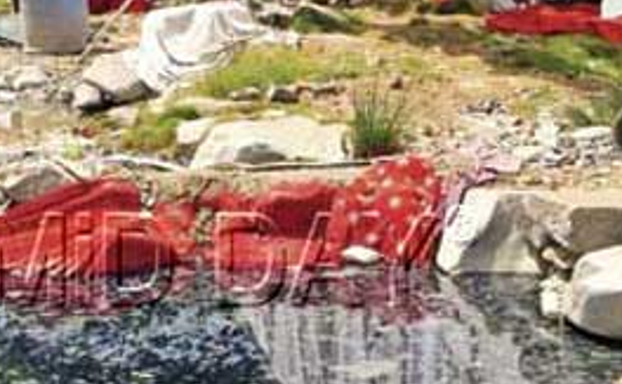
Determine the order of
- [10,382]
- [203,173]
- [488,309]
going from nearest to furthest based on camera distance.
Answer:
[10,382], [488,309], [203,173]

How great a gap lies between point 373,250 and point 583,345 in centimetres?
110

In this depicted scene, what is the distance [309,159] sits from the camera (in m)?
6.22

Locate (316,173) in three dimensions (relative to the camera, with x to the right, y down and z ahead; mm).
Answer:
(22, -73, 6067)

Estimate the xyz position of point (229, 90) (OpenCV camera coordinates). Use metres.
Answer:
(-0.40, -0.49, 7.53)

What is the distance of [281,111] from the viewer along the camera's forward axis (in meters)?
7.04

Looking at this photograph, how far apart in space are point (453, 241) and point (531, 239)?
0.27 m

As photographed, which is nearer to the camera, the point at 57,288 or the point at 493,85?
the point at 57,288

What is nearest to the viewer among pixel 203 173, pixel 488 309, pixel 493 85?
pixel 488 309

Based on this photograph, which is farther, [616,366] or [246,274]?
[246,274]

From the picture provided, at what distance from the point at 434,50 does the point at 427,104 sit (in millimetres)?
1450

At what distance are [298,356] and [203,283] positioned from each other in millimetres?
820

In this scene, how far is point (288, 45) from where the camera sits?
833cm

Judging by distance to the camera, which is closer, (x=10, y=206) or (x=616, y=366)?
(x=616, y=366)

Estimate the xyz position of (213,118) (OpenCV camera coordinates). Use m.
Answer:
(-0.44, -0.33, 6.90)

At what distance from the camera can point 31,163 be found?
6292 millimetres

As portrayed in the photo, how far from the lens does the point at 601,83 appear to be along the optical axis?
767 cm

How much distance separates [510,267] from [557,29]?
13.0 feet

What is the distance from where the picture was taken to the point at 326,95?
747 cm

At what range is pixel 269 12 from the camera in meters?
9.79

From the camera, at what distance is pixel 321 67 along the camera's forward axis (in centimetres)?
785

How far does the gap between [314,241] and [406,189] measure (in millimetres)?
412

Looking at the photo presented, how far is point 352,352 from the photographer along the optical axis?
4756 mm
